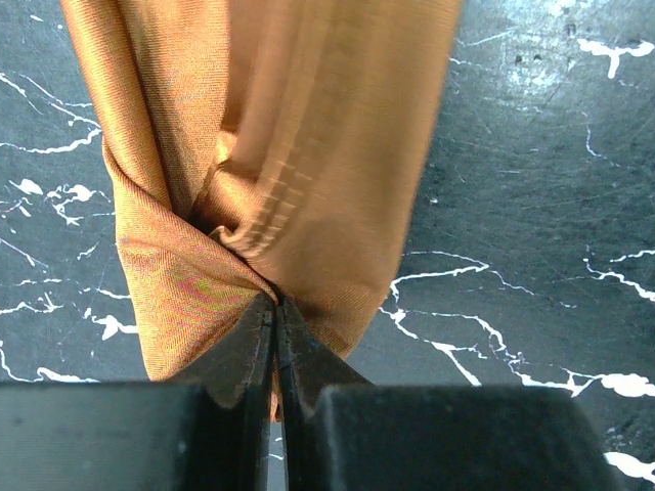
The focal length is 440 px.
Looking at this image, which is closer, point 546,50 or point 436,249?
point 546,50

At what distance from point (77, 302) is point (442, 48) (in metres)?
0.160

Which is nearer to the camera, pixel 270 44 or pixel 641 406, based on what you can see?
pixel 270 44

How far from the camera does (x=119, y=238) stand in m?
0.140

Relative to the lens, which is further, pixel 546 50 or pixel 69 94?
pixel 69 94

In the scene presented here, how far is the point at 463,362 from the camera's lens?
6.12 inches

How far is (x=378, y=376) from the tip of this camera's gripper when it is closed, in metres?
0.048

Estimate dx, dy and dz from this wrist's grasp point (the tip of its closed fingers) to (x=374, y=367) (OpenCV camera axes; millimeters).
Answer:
(34, 25, 14)

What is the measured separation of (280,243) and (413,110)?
0.175ft

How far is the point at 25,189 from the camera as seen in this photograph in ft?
0.503

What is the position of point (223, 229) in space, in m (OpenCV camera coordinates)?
(-0.033, -0.005, 0.137)

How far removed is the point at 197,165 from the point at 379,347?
0.088m

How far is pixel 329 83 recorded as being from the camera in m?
0.123

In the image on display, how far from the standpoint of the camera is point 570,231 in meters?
0.133

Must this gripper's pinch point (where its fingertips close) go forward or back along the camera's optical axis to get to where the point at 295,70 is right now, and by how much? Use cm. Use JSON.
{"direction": "back", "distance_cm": 2.6}

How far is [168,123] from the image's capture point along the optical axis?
0.440 feet

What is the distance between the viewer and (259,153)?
0.432 ft

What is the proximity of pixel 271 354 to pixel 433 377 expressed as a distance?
0.285 ft

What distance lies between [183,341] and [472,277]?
0.095 meters

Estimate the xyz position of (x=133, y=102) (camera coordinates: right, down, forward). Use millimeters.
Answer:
(-58, -43, 126)

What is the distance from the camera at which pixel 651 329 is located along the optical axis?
0.463 feet

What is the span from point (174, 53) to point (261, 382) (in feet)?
0.325

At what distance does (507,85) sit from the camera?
12.0 cm

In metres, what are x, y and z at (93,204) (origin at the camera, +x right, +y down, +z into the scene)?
(-0.084, -0.015, 0.152)

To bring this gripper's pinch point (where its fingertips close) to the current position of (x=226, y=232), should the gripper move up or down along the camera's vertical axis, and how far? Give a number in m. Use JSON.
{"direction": "up", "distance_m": 0.023}
